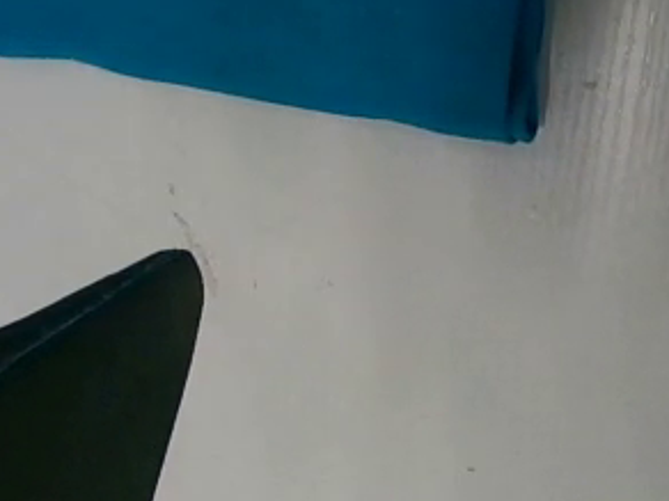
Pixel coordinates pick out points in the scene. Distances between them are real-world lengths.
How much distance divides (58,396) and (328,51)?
137 mm

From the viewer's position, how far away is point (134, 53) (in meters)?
0.26

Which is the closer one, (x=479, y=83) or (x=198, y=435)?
(x=479, y=83)

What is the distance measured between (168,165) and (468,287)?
9.6 cm

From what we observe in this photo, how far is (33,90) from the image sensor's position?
0.28m

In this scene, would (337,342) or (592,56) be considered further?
(337,342)

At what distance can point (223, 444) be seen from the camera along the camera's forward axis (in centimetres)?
32.2

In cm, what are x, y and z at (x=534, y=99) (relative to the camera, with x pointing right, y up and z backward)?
(4.7, 3.6, -20.6)

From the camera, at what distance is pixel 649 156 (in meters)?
0.20

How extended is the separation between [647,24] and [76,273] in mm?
205

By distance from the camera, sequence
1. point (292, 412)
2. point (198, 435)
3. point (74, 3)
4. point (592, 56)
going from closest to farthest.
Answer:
point (592, 56)
point (74, 3)
point (292, 412)
point (198, 435)

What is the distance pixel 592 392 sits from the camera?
0.792ft

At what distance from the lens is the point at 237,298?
286 mm

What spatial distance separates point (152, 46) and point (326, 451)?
13.8 centimetres

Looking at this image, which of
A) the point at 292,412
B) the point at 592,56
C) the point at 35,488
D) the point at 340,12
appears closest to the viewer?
the point at 35,488

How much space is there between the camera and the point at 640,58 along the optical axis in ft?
0.63

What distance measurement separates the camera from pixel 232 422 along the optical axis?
31.4 cm

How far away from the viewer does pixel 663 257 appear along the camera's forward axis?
213 millimetres

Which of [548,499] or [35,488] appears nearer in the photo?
[35,488]

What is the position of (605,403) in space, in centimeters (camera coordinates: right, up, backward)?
(7.4, -4.2, -24.1)

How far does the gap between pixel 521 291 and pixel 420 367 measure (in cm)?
4.4

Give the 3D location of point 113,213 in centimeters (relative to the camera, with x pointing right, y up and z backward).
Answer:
(-6.8, 1.2, -29.3)

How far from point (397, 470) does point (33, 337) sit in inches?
7.72
